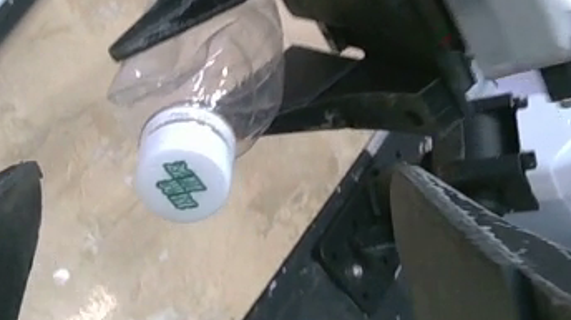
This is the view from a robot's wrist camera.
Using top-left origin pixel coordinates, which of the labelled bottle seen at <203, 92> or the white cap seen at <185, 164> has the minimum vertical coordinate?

the labelled bottle

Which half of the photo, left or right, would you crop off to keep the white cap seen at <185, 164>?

right

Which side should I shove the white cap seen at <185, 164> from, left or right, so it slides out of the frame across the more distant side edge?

left

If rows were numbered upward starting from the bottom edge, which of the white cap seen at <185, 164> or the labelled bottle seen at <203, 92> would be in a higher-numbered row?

the labelled bottle

